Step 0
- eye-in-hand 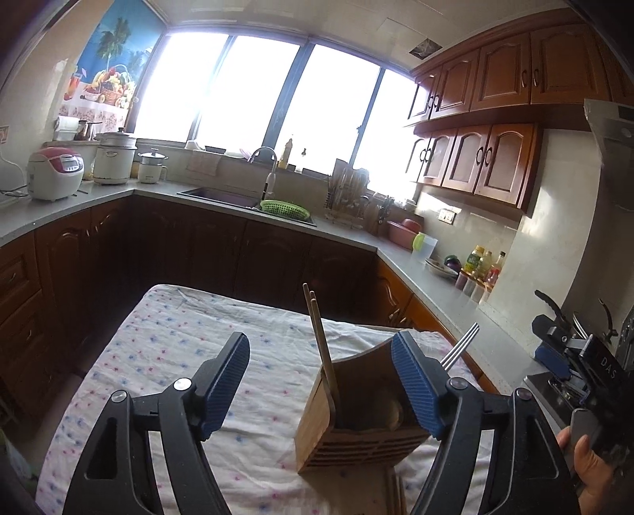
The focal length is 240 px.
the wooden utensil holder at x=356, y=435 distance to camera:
186 millimeters.
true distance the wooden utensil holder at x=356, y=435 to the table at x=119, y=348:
362 millimeters.
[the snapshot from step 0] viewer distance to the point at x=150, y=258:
1146 millimeters.
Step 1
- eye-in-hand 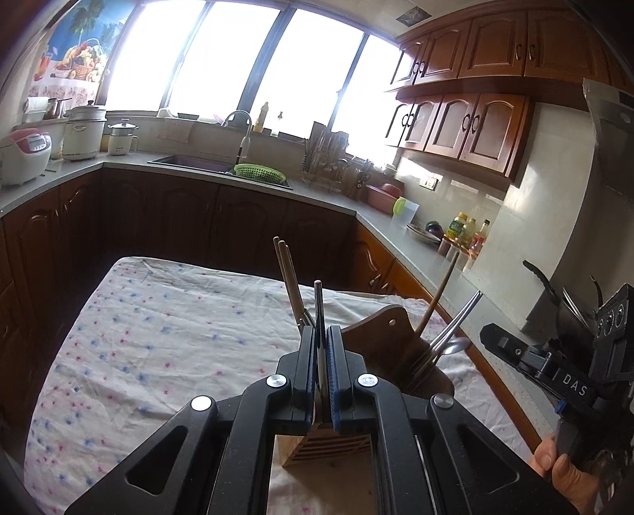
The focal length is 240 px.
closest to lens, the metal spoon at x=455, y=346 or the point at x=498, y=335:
The point at x=498, y=335.
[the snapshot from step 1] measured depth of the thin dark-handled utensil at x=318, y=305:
140 millimeters.
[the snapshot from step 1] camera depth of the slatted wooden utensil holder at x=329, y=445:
175 millimeters.
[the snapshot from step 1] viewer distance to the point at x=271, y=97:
1421 millimeters.
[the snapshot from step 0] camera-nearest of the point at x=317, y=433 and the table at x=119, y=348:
The point at x=317, y=433.
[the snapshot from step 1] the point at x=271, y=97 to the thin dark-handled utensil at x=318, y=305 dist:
1850 millimeters.
